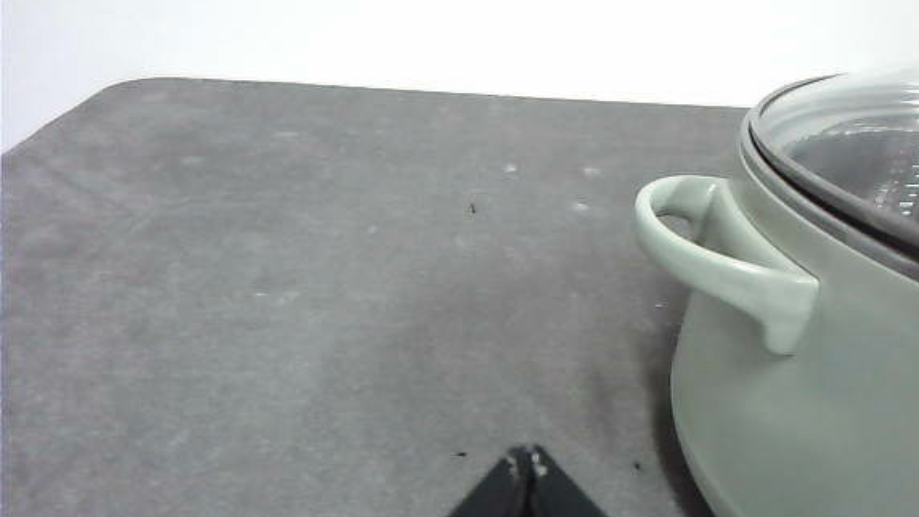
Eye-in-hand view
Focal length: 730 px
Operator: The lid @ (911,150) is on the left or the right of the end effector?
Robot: Right
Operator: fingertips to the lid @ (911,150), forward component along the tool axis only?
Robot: 20.8 cm
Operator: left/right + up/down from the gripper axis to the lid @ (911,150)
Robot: Right 16.6 cm, then up 3.1 cm
